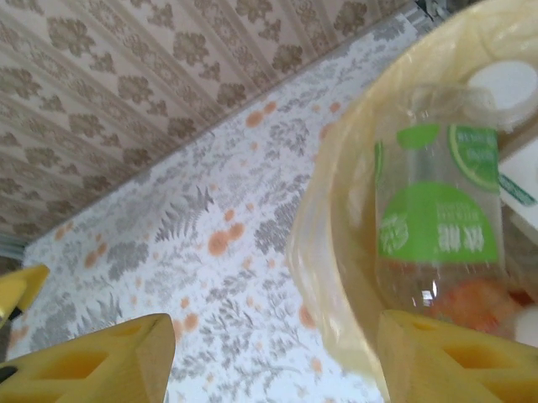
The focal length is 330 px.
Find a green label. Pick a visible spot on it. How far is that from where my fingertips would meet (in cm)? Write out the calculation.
Where the fingertips would meet: pixel (275, 326), depth ≈ 9.3 cm
Green label: pixel (432, 222), depth ≈ 16.6 cm
Forward = object depth − fingertip depth = 16.6 − 9.3 = 7.3 cm
Right of the fingertips ≈ 8.1 cm
Down from the fingertips ≈ -2.5 cm
Total distance = √(forward² + right² + down²) = √(7.3² + 8.1² + (-2.5)²) = 11.2 cm
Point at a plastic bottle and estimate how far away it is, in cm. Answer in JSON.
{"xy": [440, 269], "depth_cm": 16.5}
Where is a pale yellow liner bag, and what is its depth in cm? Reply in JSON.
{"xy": [331, 243], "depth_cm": 17.7}
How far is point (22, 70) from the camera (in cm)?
56.5
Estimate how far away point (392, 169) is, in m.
0.186
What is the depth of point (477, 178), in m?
0.168
